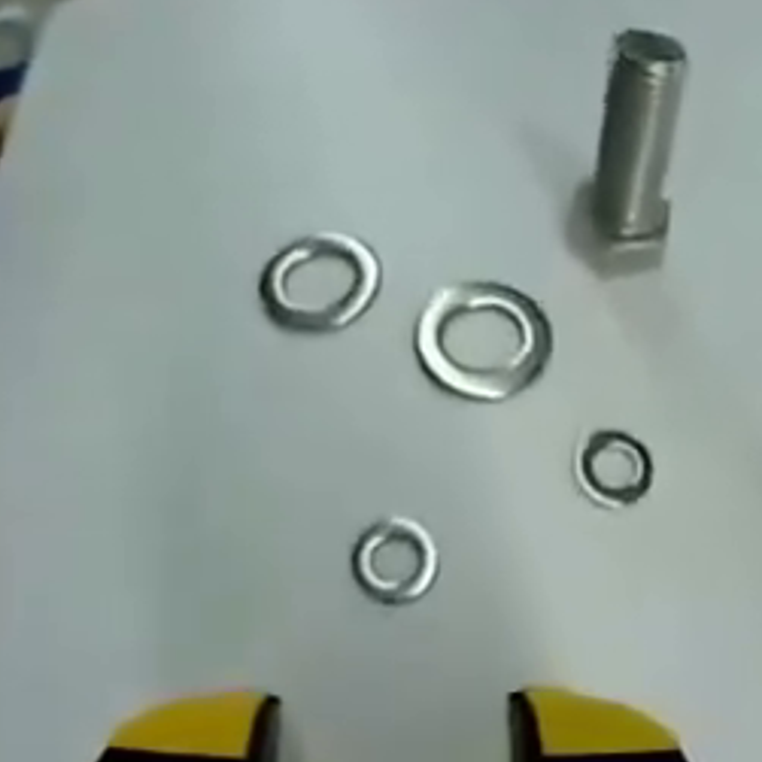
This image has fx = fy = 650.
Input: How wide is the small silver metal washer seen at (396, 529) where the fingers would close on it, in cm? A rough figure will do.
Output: 2 centimetres
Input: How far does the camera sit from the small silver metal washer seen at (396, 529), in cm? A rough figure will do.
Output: 15 centimetres
